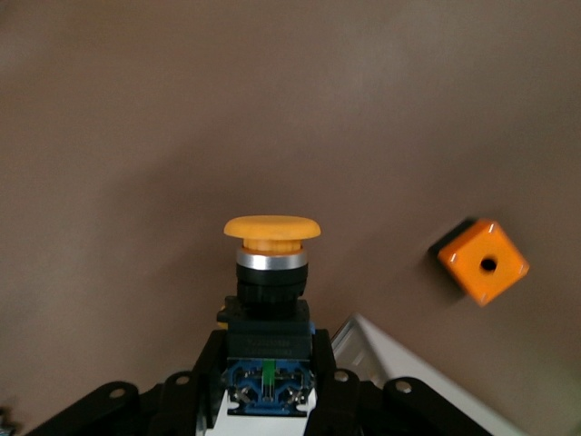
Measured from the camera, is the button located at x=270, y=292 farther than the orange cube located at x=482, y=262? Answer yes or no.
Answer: No
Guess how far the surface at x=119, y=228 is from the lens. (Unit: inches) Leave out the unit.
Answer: 19.1
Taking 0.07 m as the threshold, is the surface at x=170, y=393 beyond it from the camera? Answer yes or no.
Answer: Yes
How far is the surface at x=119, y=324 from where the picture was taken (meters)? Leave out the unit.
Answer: 0.505
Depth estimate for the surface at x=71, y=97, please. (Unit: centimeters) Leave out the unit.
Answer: 46.0
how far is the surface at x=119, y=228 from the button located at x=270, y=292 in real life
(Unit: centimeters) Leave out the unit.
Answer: 42.1
